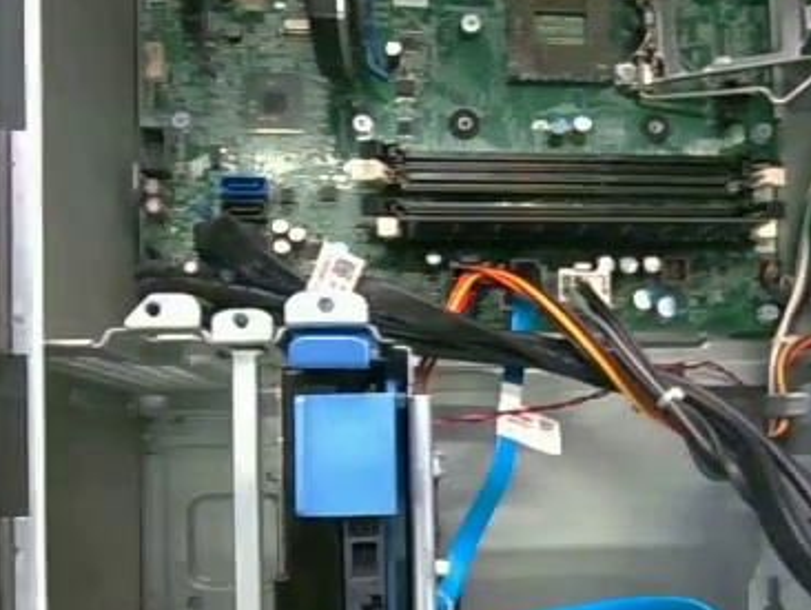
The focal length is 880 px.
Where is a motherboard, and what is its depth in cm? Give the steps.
Location: (397, 74)
Opposite edges: (142, 110), (774, 110)
Apparent size = 774 - 142 = 632 px
True size ~ 24.4 cm
Distance from the camera = focal length * true size / apparent size = 880 * 24.4 / 632 = 34.0 cm
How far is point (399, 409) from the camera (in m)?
0.197
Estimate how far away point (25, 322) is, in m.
0.173
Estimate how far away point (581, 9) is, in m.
0.342
